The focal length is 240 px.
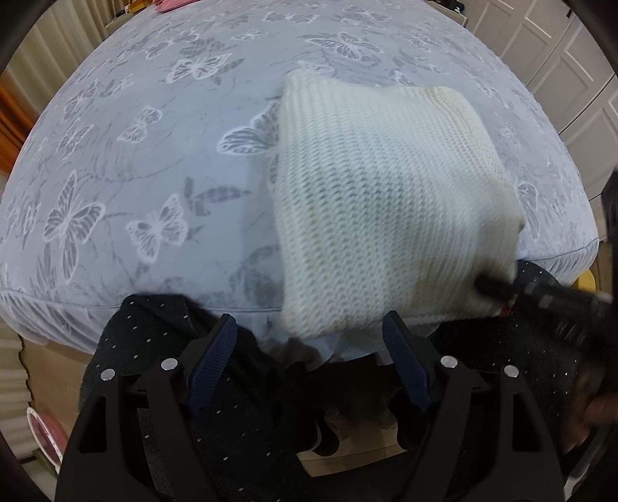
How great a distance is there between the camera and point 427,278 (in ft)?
0.512

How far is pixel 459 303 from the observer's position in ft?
0.548

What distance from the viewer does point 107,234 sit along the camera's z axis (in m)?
0.189

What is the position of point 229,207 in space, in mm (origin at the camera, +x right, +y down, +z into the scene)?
(-71, -39, 205)

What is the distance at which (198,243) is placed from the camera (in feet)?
0.636

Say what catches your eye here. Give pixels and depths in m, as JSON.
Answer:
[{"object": "cream knitted sweater", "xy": [382, 201], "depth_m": 0.143}, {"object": "butterfly-print bed cover", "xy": [135, 154], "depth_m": 0.219}]

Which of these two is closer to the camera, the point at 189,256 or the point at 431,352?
the point at 431,352

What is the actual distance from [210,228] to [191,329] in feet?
0.292

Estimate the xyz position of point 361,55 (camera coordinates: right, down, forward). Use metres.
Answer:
(0.093, -0.338, 0.300)

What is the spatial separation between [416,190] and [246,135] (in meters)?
0.182

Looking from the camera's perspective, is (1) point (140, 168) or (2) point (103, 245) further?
(1) point (140, 168)

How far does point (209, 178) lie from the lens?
0.212 m

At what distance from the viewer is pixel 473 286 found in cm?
16.2

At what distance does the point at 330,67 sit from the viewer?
0.911 ft

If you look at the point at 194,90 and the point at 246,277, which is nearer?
the point at 246,277

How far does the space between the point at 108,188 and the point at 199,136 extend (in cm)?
13.2

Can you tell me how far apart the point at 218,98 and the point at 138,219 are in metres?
0.182

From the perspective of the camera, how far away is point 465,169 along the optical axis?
6.41 inches
